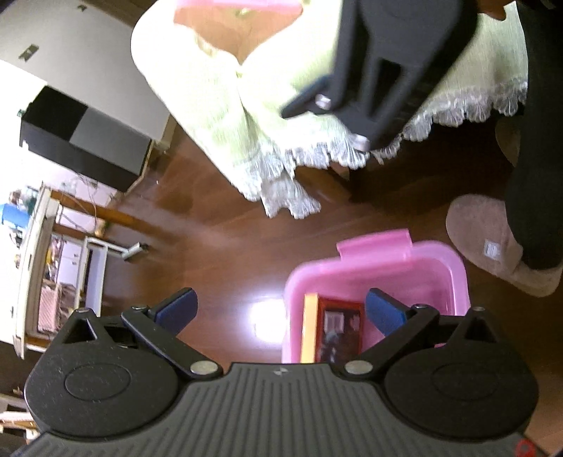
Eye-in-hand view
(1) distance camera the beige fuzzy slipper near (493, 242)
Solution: The depth is 14.4 in.
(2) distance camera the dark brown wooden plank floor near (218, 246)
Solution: The depth is 35.2 in.
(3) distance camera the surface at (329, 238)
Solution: The depth is 24.7 in.
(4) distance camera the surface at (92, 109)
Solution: The depth is 46.0 in.
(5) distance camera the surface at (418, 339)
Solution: The depth is 2.9 in.
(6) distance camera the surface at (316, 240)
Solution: The depth is 25.6 in.
